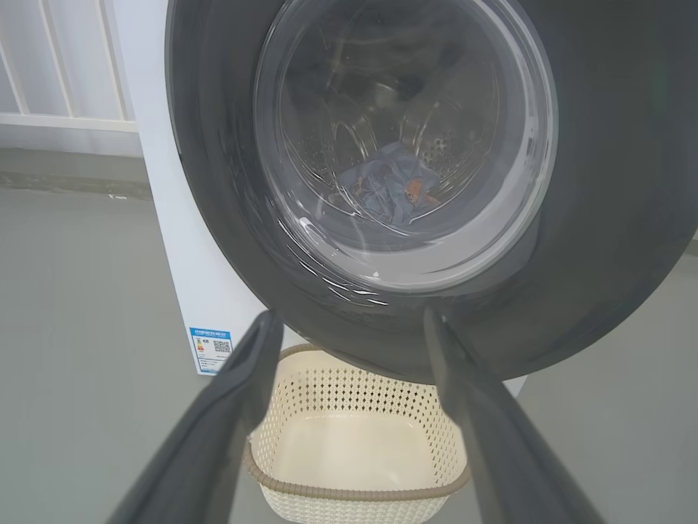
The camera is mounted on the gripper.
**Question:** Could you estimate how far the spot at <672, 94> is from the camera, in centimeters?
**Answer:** 18.9 centimeters

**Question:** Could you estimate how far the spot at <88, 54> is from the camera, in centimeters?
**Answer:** 101.6 centimeters

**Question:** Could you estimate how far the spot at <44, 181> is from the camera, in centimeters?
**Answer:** 114.0 centimeters

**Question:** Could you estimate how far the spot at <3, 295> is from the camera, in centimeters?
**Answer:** 78.7 centimeters

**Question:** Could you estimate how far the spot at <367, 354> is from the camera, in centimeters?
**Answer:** 40.2 centimeters

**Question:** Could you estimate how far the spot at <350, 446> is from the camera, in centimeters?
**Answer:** 56.8 centimeters

